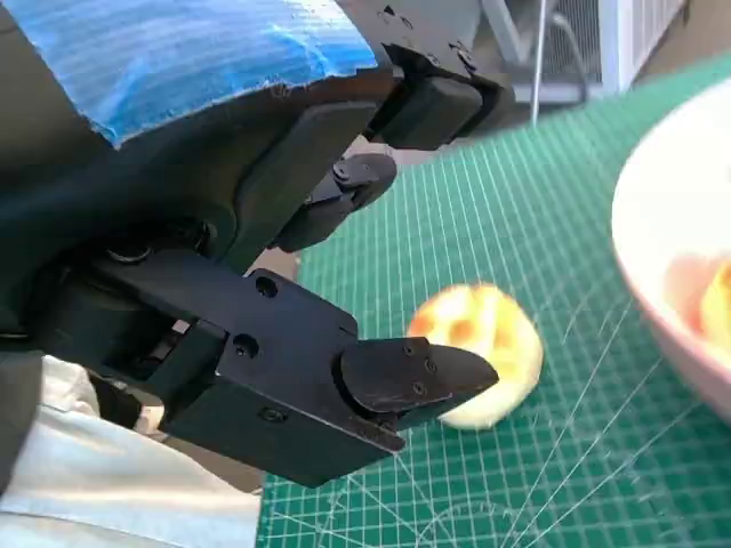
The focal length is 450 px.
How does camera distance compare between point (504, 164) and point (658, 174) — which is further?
point (504, 164)

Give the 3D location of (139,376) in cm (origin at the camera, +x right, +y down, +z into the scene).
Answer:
(-3.6, 1.6, 7.1)

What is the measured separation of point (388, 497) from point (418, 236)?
8.14 inches

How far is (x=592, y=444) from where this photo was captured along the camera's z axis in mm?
222

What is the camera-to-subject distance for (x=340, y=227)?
0.432 m

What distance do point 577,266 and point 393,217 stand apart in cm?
16.8

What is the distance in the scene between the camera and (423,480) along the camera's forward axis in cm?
24.4

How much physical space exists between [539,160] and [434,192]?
0.092 m

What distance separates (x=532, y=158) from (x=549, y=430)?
0.793ft

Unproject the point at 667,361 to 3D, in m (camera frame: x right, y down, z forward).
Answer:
(0.160, 0.044, 0.233)

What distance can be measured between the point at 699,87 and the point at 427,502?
0.379m

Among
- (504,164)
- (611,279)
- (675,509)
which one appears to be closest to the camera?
(675,509)

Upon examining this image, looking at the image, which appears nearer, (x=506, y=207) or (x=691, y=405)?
(x=691, y=405)

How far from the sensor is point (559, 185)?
35.0 centimetres

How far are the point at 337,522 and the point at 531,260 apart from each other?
8.22 inches

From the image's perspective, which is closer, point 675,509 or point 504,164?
point 675,509

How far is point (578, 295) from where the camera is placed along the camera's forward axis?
281mm

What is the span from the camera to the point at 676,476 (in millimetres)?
200

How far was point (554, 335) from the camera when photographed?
269 mm

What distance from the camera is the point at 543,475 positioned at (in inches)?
8.73

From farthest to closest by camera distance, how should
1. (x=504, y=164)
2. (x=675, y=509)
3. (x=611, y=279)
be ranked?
1. (x=504, y=164)
2. (x=611, y=279)
3. (x=675, y=509)

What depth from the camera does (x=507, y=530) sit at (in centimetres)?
21.2

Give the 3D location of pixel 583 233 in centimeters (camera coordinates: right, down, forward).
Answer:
(15.3, -3.0, 31.0)
